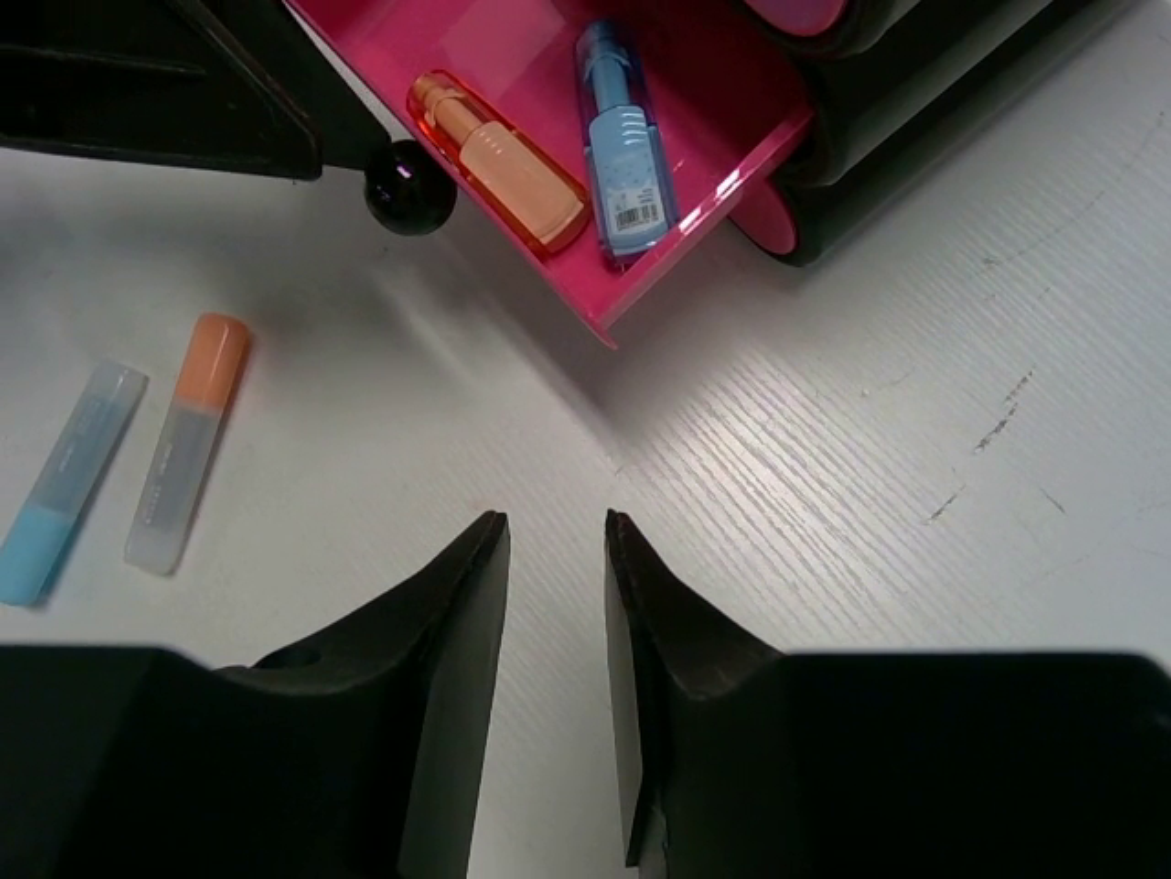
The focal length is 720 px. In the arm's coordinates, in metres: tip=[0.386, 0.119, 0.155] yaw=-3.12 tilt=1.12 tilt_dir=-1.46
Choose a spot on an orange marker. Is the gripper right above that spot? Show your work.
Orange marker: at (216, 352)
Spot straight below the gripper: (631, 570)
Gap right in the image ≈ -0.186 m
Gap up in the image ≈ 0.095 m
Image right, in the arm's axes = (cos(yaw), sin(yaw)) = (cos(-3.12), sin(-3.12)) = (-1.000, -0.022)
Image up, in the arm's axes = (-sin(yaw), cos(yaw)) = (0.022, -1.000)
Move = gap right · image right + gap up · image up = -0.186 · (-1.000, -0.022) + 0.095 · (0.022, -1.000) = (0.188, -0.091) m
New position = tip + move = (0.386, 0.119) + (0.188, -0.091) = (0.574, 0.028) m
Length of the move = √(0.188² + (-0.091)²) = 0.209 m
Lined up (within 0.02 m)? 0.209 ≥ 0.02, so no
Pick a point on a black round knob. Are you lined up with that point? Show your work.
Black round knob: at (408, 187)
Spot straight below the gripper: (631, 570)
Gap right in the image ≈ -0.063 m
Gap up in the image ≈ 0.119 m
Image right, in the arm's axes = (cos(yaw), sin(yaw)) = (cos(-3.12), sin(-3.12)) = (-1.000, -0.022)
Image up, in the arm's axes = (-sin(yaw), cos(yaw)) = (0.022, -1.000)
Move = gap right · image right + gap up · image up = -0.063 · (-1.000, -0.022) + 0.119 · (0.022, -1.000) = (0.066, -0.118) m
New position = tip + move = (0.386, 0.119) + (0.066, -0.118) = (0.452, 0.001) m
Length of the move = √(0.066² + (-0.118)²) = 0.135 m
Lined up (within 0.02 m)? 0.135 ≥ 0.02, so no
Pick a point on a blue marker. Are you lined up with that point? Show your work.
Blue marker: at (33, 548)
Spot straight below the gripper: (631, 570)
Gap right in the image ≈ -0.270 m
Gap up in the image ≈ 0.008 m
Image right, in the arm's axes = (cos(yaw), sin(yaw)) = (cos(-3.12), sin(-3.12)) = (-1.000, -0.022)
Image up, in the arm's axes = (-sin(yaw), cos(yaw)) = (0.022, -1.000)
Move = gap right · image right + gap up · image up = -0.270 · (-1.000, -0.022) + 0.008 · (0.022, -1.000) = (0.270, -0.002) m
New position = tip + move = (0.386, 0.119) + (0.270, -0.002) = (0.656, 0.117) m
Length of the move = √(0.270² + (-0.002)²) = 0.270 m
Lined up (within 0.02 m)? 0.270 ≥ 0.02, so no
